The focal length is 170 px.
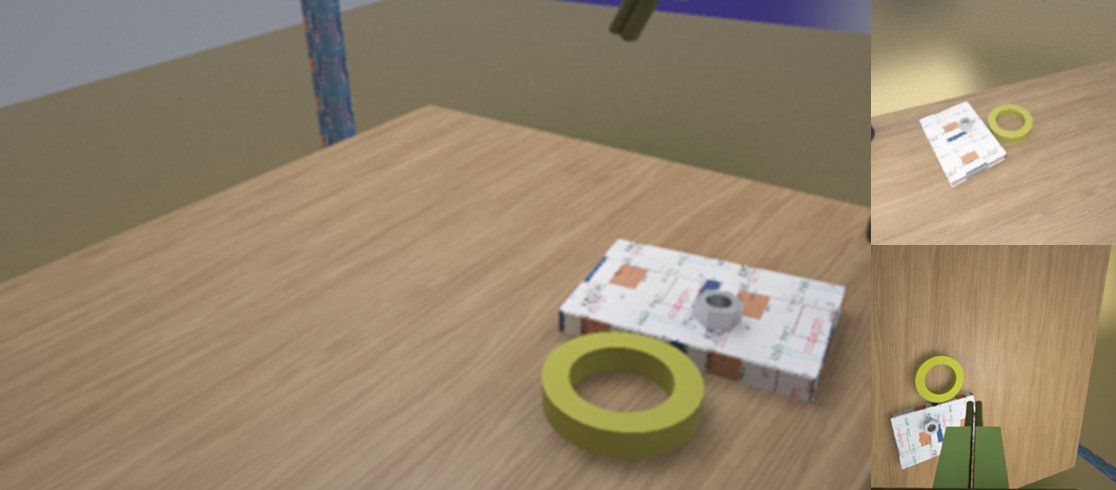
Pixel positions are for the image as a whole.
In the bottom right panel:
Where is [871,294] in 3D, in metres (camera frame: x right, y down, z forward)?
(-0.249, -0.148, 0.302)

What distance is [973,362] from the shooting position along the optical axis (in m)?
0.45

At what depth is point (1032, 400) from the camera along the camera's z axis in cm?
58.5

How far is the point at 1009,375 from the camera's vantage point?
1.692 feet

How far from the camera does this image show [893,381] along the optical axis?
36.3cm

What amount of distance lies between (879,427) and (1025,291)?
20.32 inches

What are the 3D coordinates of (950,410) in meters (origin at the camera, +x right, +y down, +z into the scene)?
(-0.111, 0.108, 0.424)

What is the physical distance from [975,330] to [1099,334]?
85.55 inches

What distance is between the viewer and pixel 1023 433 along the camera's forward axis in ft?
1.96

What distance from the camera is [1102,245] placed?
57.7cm

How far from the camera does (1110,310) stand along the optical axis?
212.5 cm

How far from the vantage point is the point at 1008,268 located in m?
0.43
